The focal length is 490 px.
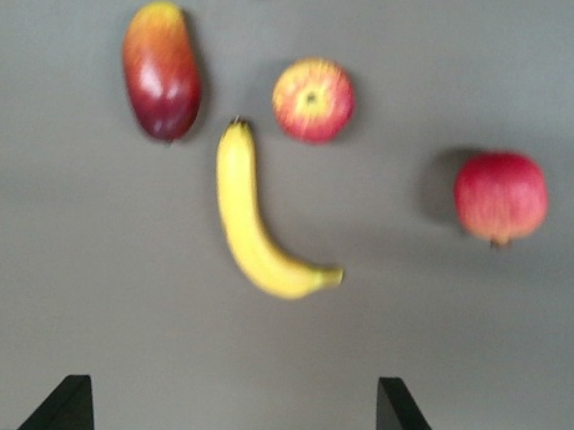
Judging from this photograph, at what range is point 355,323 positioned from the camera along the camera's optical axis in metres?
0.521

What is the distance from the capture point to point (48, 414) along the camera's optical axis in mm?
120

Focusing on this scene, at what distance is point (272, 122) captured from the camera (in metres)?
0.470

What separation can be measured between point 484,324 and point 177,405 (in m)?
0.357

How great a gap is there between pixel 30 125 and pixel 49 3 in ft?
0.395

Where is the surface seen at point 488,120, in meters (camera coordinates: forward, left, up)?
(0.456, -0.186, 0.088)

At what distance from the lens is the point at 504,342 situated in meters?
0.516

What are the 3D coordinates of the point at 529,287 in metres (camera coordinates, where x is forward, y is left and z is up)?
(0.497, -0.245, -0.073)

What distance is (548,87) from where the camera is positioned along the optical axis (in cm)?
44.6

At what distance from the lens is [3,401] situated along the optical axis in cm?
57.7

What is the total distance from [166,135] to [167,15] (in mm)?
102

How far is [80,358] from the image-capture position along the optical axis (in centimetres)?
55.4

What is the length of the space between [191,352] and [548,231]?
0.394m

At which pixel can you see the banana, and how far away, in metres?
[243, 219], 0.458 metres

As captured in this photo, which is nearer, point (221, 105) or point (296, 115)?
point (296, 115)

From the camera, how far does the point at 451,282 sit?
502 mm

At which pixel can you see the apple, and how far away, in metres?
(315, 100), 0.399 metres

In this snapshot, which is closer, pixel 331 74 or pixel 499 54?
pixel 331 74

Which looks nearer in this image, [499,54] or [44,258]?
[499,54]
